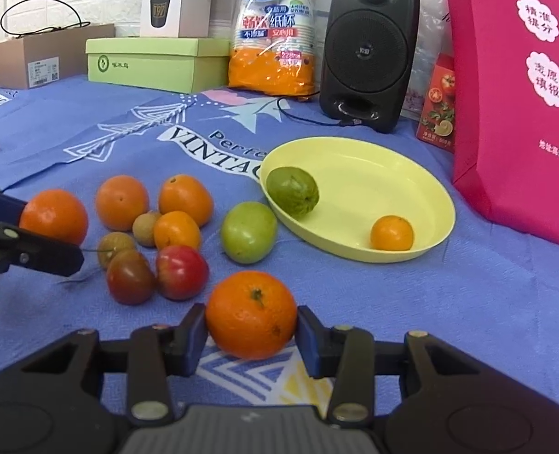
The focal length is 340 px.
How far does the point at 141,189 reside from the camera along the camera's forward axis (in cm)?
23.7

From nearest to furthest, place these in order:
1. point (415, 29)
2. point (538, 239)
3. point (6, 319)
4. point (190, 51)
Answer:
point (6, 319), point (538, 239), point (415, 29), point (190, 51)

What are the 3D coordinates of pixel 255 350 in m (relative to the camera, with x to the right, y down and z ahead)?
(-0.008, 0.045, 0.119)

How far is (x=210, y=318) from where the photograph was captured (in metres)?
0.123

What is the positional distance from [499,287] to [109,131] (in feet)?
1.451

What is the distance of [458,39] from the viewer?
1.150ft

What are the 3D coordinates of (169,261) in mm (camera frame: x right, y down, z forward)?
(-61, 19, 182)

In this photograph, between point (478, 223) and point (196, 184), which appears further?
point (478, 223)

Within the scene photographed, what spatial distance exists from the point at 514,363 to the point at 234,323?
0.191m

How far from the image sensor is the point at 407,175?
0.346 meters

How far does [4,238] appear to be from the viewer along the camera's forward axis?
0.104m

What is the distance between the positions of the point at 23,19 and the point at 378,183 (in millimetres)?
1206

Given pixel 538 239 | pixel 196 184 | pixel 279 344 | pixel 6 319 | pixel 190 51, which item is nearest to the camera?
pixel 279 344

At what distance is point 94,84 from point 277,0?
1.208 feet

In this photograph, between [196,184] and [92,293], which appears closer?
[92,293]

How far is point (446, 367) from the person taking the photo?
0.075m

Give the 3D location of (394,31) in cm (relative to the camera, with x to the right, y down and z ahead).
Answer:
(15.5, -25.3, 37.6)

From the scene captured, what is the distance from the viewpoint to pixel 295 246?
0.247 meters

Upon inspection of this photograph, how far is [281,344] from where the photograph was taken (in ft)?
0.401

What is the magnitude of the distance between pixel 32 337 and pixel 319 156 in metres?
0.311

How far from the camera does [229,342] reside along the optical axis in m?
0.120

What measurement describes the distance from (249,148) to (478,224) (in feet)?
0.848

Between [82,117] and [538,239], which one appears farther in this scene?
[82,117]
